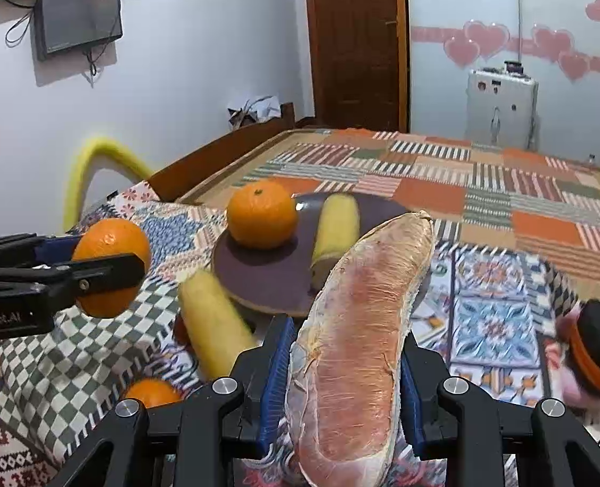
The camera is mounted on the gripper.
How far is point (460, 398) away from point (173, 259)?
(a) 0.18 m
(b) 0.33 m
(b) 0.33 m
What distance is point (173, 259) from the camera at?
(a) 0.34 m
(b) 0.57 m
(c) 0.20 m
(a) 0.34 m
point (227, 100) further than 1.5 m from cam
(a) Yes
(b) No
(a) Yes
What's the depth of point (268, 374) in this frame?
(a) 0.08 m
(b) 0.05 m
(a) 0.08 m
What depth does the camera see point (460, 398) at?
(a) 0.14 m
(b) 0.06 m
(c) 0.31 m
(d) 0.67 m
(b) 0.06 m
